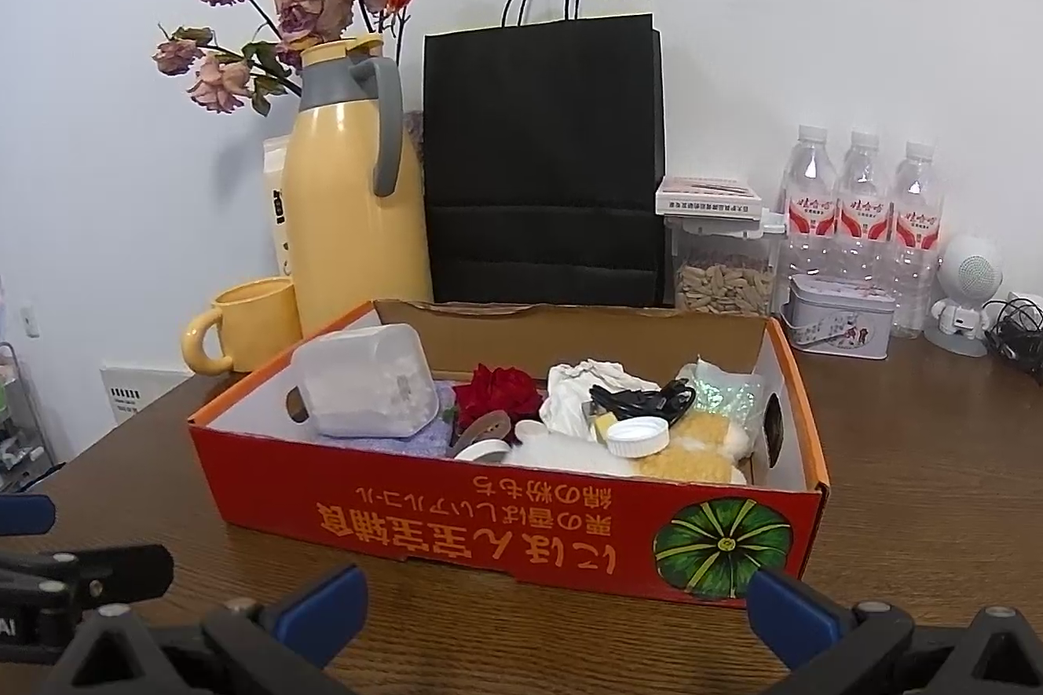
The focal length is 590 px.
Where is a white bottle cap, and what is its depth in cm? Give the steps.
Pixel: (638, 436)
Endpoints: (605, 440), (669, 434)
Apparent size = sqrt((669 - 605)**2 + (440 - 434)**2) = 64 px
Actual size ~ 3.0 cm
Depth = focal length * actual size / apparent size = 590 * 3.0 / 64 = 27.7 cm
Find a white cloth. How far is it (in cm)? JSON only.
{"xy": [569, 386], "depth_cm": 35.0}
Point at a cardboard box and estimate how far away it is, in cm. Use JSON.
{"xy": [617, 535], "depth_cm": 24.7}
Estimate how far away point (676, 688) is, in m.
0.221
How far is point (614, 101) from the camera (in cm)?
50.1
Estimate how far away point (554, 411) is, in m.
0.330
